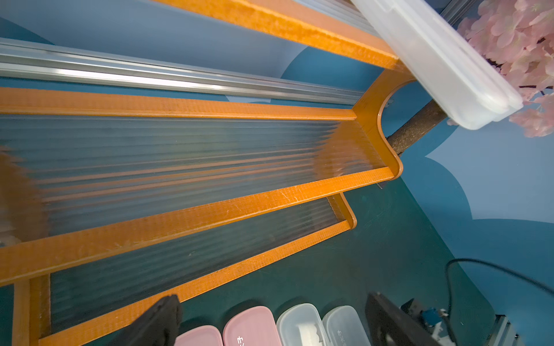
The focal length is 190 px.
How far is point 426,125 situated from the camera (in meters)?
0.472

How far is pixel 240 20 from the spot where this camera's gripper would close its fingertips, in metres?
0.117

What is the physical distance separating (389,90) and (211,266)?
0.382 metres

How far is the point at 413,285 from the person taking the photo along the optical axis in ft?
1.471

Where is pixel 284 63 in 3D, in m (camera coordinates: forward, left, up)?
(0.441, -0.024, 0.261)

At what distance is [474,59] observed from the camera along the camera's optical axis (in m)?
0.176

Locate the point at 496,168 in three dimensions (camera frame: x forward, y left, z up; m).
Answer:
(0.502, -0.578, 0.045)

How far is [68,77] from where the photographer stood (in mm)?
262

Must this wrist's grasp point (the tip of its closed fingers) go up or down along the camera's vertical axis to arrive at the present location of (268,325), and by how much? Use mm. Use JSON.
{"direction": "down", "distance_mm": 137}

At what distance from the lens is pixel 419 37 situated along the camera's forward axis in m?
0.128

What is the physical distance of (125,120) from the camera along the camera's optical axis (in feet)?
0.594

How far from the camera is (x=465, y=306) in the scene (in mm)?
490

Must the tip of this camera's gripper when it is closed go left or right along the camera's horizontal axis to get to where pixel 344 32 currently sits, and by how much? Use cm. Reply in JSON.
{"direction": "right", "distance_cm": 4.2}

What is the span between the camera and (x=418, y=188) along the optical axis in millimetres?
629

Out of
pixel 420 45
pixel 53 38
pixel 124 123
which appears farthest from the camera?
pixel 53 38

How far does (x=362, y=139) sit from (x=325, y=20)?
26.6 cm

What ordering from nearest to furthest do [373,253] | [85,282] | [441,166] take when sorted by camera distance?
[85,282], [373,253], [441,166]

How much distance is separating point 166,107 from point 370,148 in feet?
1.034

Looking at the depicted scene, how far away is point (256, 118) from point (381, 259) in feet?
1.336

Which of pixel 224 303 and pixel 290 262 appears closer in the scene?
pixel 224 303

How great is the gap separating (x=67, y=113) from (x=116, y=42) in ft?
0.688

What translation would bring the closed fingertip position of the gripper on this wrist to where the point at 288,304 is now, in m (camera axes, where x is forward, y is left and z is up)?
(0.221, -0.024, -0.129)

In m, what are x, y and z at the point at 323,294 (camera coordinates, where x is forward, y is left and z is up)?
(0.348, -0.089, -0.182)

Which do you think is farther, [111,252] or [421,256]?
[421,256]

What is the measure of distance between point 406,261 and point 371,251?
11.4 cm

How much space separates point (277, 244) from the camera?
1.129ft
